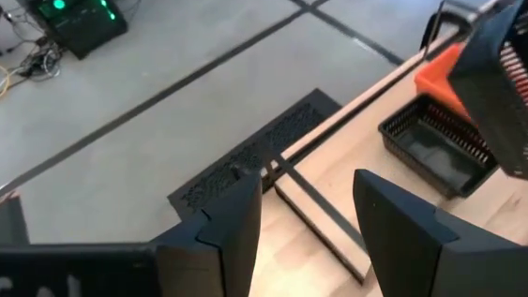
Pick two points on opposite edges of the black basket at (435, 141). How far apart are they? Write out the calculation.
Actual size: about 11.3 cm
Edges: (417, 171), (461, 118)
Size in pixels = sqrt((461 - 417)^2 + (171 - 118)^2) = 69 px
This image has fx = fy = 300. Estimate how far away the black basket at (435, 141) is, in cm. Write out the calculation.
Distance from the camera = focal length * actual size / size in pixels = 300 * 11.3 / 69 = 49.1 cm
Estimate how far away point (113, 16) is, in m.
2.352
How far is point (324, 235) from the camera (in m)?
0.461
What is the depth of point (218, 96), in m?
1.903
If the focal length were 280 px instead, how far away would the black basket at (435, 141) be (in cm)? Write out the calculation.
Distance from the camera = focal length * actual size / size in pixels = 280 * 11.3 / 69 = 45.9 cm
